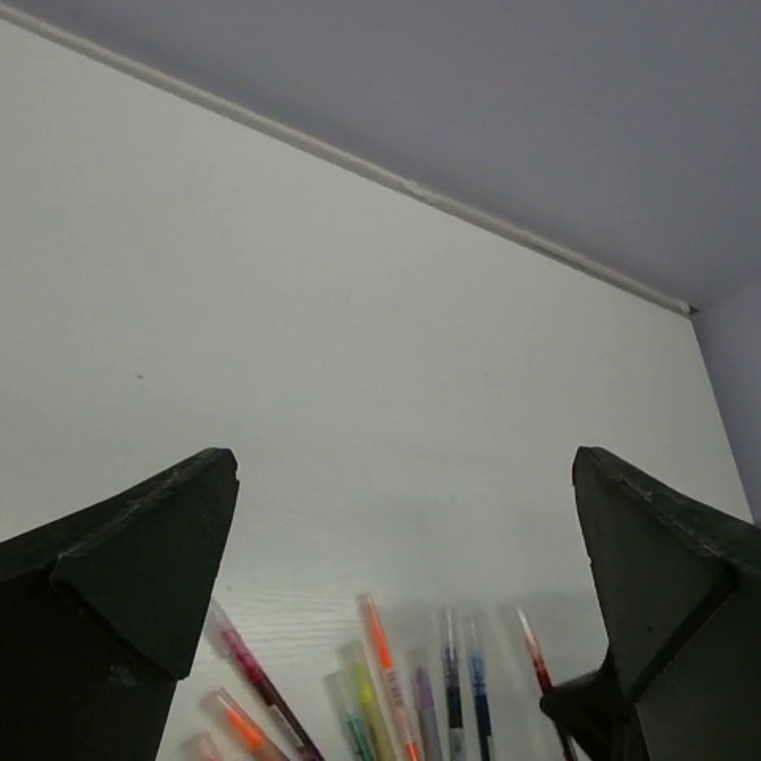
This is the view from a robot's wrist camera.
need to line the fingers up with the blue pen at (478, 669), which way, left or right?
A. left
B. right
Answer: B
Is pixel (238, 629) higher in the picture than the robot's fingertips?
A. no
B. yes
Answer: A
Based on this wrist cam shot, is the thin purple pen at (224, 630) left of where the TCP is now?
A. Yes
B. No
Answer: A
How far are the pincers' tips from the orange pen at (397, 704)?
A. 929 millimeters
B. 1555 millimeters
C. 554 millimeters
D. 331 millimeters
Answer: D
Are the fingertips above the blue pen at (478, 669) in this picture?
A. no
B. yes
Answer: B
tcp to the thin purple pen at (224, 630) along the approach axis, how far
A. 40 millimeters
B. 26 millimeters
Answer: A
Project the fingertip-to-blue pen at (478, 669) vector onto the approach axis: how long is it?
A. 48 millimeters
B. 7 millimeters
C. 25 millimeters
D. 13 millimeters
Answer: A
